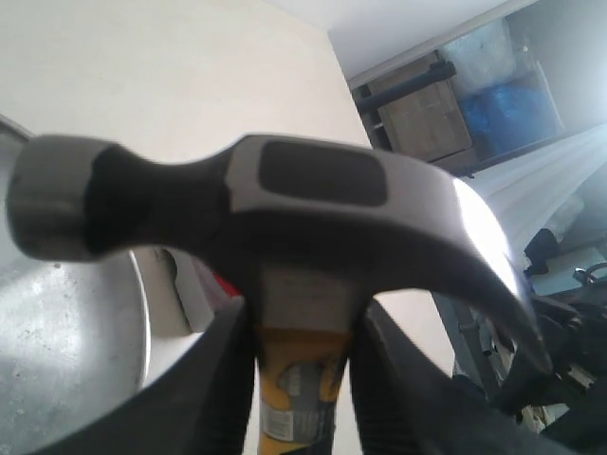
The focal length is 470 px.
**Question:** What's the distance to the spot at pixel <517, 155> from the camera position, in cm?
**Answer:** It's about 223 cm away.

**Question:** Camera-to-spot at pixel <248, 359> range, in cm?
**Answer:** About 10 cm from the camera.

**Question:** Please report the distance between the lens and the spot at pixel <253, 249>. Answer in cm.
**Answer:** Estimated at 7 cm.

